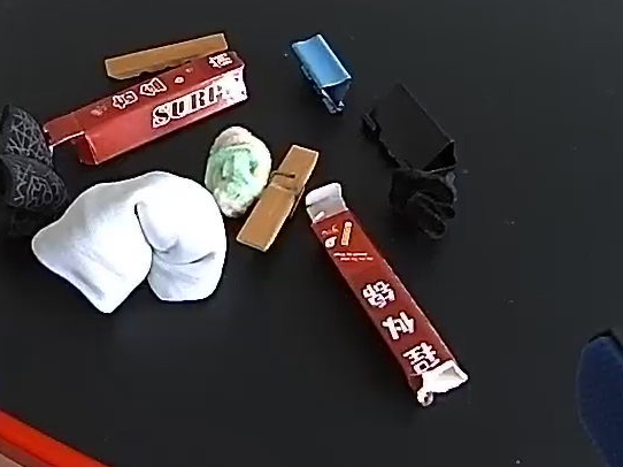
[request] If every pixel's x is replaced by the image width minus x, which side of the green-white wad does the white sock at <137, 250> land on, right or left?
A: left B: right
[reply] B
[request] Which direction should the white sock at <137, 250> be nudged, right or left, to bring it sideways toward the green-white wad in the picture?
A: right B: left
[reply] A
